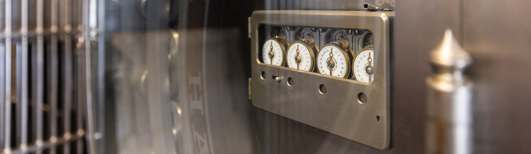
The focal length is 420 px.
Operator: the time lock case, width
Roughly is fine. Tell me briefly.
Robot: Width-wise, the time lock case comes in at 198 millimeters.
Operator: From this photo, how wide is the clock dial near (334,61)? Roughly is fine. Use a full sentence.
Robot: To fit around the clock dial near (334,61), the fingers should spread 46 millimeters.
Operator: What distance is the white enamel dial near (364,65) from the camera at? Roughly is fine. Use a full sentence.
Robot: The camera's distance to the white enamel dial near (364,65) comes out to 479 millimeters.
